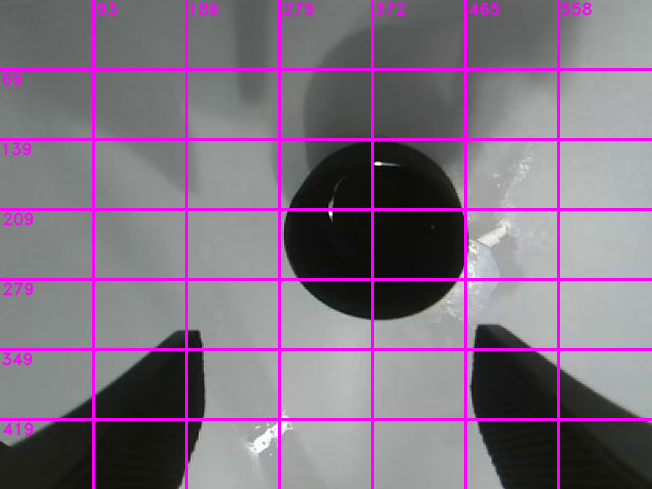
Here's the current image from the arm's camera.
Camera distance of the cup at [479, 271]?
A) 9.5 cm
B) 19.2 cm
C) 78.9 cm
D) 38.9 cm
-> B)
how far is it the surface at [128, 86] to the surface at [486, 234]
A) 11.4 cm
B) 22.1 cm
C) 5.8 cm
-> A)
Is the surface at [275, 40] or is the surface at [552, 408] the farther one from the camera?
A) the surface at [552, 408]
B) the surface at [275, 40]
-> B)
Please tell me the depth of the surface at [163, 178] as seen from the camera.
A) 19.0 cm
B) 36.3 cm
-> A)
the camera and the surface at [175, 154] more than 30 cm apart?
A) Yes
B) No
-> B)
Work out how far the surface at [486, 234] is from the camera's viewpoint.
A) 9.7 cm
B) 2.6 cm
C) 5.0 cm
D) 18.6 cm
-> D)
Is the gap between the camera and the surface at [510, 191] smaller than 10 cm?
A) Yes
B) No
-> B)
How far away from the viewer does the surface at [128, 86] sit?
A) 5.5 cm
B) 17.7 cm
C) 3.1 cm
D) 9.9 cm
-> B)
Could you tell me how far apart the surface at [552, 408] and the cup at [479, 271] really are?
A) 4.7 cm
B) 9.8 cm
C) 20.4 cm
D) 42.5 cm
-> B)
